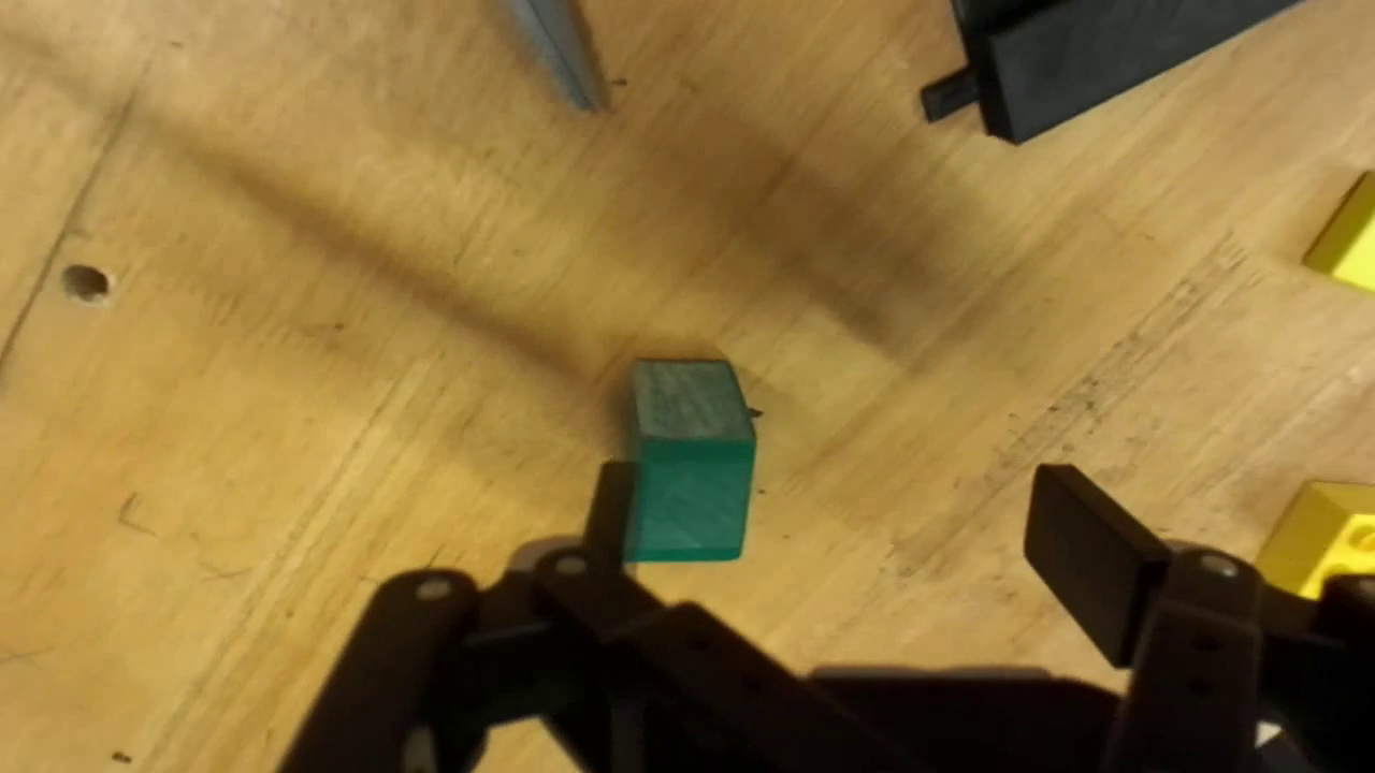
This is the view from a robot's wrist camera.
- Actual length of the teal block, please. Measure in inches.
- 2.0 in.
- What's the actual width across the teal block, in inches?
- 1.1 in.
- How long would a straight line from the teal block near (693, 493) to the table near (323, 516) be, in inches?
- 4.3 in.
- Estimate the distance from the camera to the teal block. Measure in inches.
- 7.0 in.
